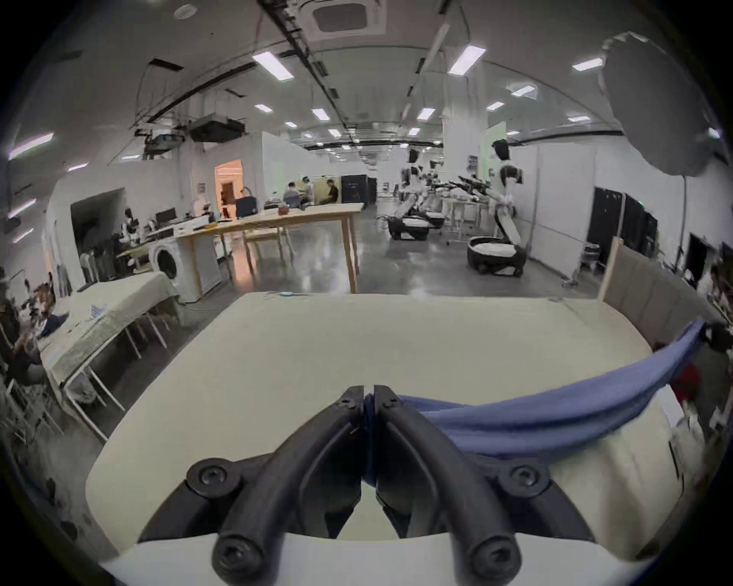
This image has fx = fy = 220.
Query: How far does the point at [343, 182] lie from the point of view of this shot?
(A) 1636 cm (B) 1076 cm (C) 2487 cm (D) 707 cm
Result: (D) 707 cm
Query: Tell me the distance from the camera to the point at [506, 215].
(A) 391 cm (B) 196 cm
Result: (B) 196 cm
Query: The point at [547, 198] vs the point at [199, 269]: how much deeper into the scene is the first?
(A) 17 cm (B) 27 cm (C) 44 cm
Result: (B) 27 cm
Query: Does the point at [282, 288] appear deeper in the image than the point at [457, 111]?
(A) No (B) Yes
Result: (A) No
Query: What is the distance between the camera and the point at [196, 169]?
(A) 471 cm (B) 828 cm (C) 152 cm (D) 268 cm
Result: (A) 471 cm
